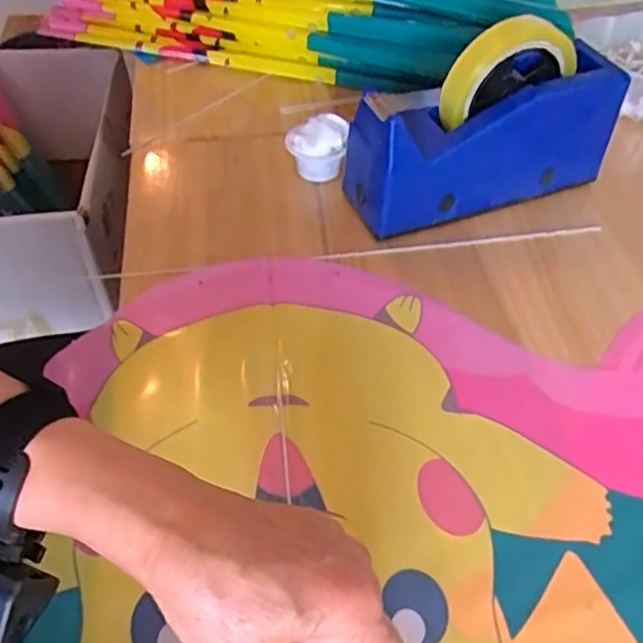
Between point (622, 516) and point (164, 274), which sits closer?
point (622, 516)

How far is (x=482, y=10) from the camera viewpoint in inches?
23.37

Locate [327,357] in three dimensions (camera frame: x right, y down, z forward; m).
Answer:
(0.004, 0.023, 0.407)

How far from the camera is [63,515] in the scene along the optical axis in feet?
0.800

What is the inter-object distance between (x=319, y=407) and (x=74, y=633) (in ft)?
0.566

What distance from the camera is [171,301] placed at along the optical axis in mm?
442

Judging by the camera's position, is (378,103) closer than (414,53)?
Yes

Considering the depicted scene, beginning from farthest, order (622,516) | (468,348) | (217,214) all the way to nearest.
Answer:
(217,214), (468,348), (622,516)

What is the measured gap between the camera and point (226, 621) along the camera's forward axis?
0.230 metres

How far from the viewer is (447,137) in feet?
1.475

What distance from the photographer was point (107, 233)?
28.71 inches

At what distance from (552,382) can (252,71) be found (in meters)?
0.457

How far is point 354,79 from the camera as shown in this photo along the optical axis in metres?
0.631

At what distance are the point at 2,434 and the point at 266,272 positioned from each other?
0.234 m

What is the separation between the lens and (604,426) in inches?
14.95

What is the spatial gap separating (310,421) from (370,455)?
0.042 m

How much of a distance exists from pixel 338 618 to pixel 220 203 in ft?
1.235

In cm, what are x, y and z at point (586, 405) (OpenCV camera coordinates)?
(16.3, 5.2, 39.0)

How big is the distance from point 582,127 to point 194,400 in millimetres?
348

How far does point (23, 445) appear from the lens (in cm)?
25.0

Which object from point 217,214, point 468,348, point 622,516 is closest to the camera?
point 622,516

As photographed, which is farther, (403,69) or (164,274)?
(403,69)

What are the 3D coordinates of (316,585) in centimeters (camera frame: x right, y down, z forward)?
(-0.2, 9.8, 23.7)
